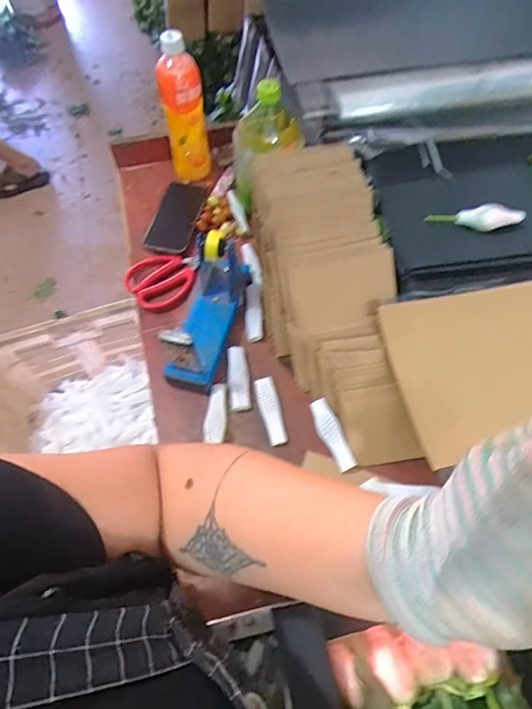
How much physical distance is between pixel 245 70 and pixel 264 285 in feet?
3.983

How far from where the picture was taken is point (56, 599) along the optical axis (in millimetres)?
177

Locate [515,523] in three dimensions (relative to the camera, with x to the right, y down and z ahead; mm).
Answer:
(77, 52, 136)

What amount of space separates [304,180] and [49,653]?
560mm

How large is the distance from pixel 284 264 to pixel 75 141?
176.6cm

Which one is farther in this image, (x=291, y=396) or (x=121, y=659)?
(x=291, y=396)

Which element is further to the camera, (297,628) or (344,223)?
(344,223)

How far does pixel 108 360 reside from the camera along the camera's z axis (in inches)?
54.16

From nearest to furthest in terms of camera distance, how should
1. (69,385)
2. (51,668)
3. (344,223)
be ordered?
1. (51,668)
2. (344,223)
3. (69,385)

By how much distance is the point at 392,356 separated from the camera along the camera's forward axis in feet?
1.802

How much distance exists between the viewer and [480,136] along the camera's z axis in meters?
0.648

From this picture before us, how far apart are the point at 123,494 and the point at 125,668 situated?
8.8 centimetres

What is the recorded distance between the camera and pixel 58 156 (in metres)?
1.956

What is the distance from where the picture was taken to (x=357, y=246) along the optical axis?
57.2 cm

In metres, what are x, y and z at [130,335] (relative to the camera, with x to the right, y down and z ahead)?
(-0.405, -0.057, 1.322)

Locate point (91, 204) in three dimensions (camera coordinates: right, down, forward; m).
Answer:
(-0.733, -0.629, 1.847)

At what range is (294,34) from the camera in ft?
2.116

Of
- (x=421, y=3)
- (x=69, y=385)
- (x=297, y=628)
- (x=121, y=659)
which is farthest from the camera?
(x=69, y=385)

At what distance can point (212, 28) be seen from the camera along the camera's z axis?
1860 millimetres

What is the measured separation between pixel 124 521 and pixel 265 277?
431 millimetres

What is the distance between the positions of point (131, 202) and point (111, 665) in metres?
0.720

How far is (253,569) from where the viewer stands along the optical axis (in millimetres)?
234

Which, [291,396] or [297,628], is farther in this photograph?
[291,396]
